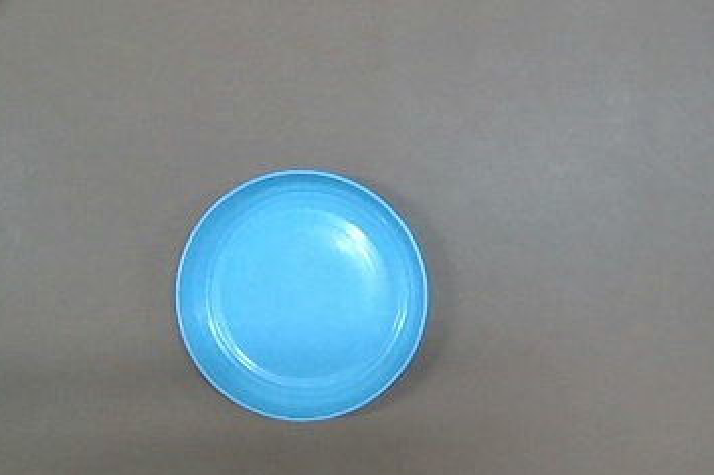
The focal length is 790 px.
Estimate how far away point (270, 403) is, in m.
0.62
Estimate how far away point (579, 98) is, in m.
0.63
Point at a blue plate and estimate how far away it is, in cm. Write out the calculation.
Pixel: (302, 271)
Endpoints: (176, 297), (425, 297)
Size in the image = 425 − 176 = 249 px
Actual size ≈ 19.5 cm
Depth = focal length × actual size ÷ size in the image = 790 × 19.5 ÷ 249 = 61.9 cm
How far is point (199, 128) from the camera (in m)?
0.63
